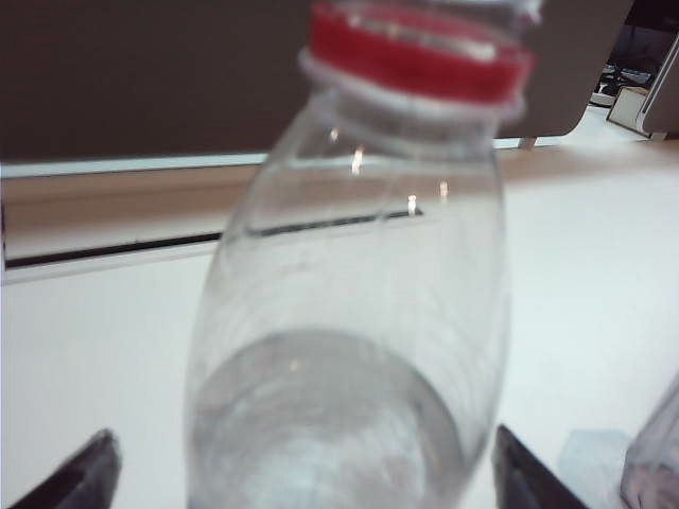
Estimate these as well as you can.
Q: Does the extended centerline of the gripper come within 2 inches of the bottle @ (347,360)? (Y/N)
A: N.
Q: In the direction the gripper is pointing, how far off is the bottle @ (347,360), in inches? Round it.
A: 7 inches.
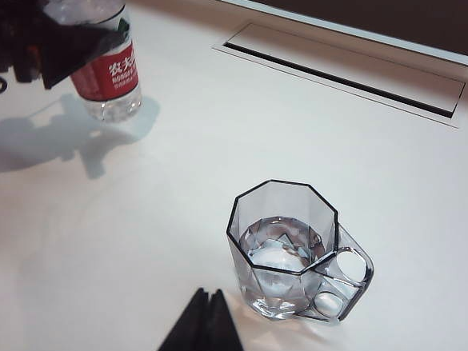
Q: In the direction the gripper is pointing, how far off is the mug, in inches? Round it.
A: 4 inches.
